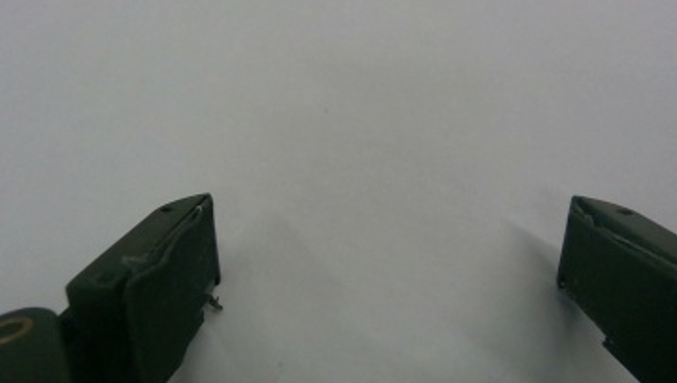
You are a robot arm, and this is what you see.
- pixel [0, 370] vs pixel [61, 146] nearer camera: Pixel [0, 370]
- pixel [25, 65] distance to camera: 13.8 centimeters
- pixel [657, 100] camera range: 12.8 centimeters
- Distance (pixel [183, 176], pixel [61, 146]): 3.9 centimeters
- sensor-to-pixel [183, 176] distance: 11.7 centimeters
